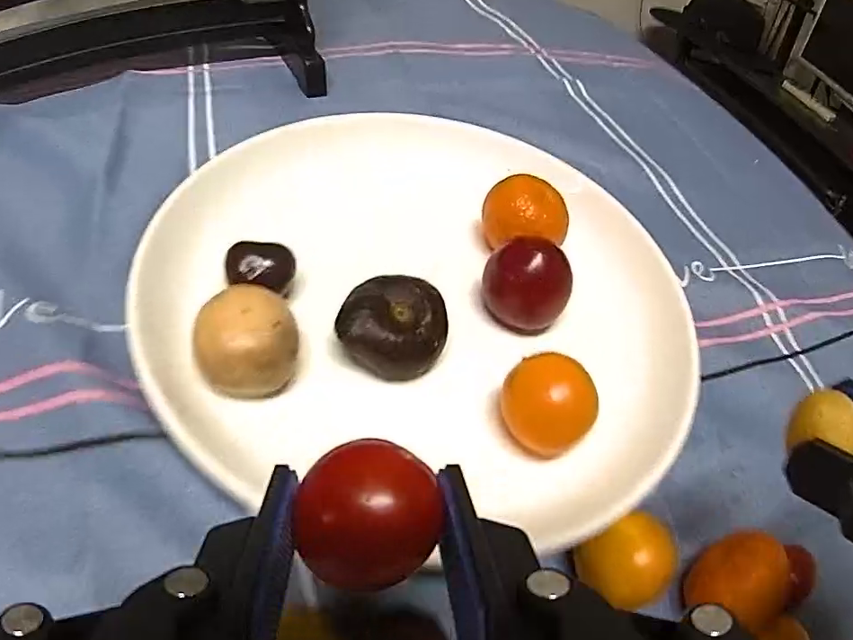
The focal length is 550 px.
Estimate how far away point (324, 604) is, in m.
0.17
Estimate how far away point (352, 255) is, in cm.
27.2
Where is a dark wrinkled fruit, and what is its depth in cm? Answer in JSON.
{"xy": [391, 325], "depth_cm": 21.9}
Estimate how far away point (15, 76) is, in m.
0.34
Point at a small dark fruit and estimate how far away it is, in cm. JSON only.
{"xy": [526, 277], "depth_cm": 22.9}
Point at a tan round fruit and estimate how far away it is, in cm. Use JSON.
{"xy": [825, 414], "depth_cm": 10.6}
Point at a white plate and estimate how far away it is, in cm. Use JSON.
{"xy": [366, 196], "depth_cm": 29.6}
